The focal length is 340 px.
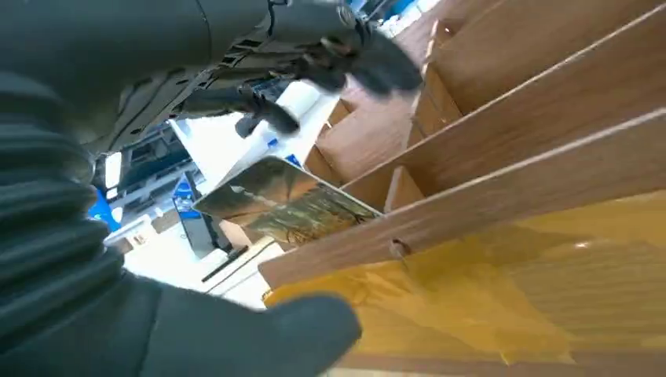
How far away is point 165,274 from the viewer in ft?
4.783

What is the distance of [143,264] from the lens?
1424 millimetres

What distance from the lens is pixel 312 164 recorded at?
22.6 cm
